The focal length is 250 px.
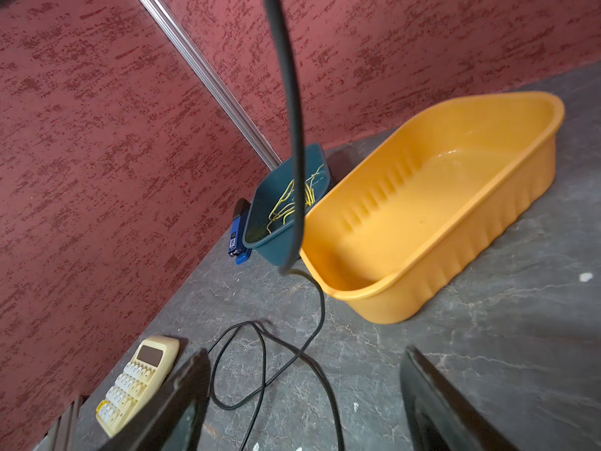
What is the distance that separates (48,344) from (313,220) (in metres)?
0.63

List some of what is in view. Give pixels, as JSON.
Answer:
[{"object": "black cord", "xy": [294, 117]}]

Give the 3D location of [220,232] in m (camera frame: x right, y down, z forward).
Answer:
(-0.236, 0.018, 0.752)

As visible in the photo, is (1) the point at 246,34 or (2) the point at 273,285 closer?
(2) the point at 273,285

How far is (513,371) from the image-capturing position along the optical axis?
6.36 inches

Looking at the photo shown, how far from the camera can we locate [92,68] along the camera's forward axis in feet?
1.86

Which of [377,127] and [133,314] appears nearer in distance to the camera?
[377,127]

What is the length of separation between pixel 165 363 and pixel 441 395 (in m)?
0.44

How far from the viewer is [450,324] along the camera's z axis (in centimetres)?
20.2

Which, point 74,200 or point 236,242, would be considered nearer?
point 236,242

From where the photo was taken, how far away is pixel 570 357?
15.0 centimetres

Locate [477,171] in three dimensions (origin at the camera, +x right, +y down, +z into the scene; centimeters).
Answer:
(19.8, -5.6, 28.0)

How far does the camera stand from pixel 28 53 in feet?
1.66

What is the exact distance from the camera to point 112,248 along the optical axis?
0.59m

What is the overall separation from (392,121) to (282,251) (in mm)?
349

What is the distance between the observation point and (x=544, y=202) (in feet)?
0.71

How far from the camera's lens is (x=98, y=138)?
0.57m

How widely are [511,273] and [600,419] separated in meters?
0.09
